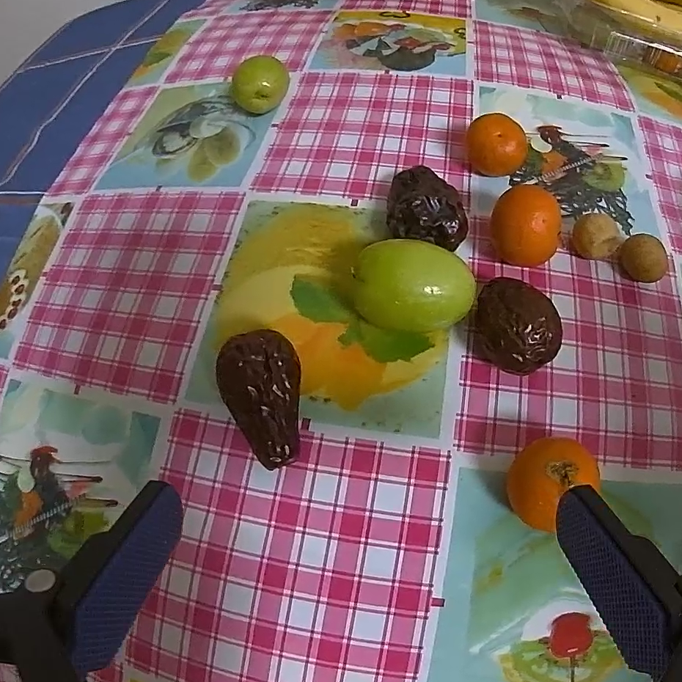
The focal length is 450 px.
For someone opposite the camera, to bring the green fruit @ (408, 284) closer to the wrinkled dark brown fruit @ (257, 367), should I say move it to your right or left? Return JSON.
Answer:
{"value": "right"}
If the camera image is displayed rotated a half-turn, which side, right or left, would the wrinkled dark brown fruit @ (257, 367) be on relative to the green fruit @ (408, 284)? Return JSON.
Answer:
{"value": "right"}
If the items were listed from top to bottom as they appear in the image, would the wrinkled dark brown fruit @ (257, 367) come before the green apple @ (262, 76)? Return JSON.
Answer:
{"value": "no"}
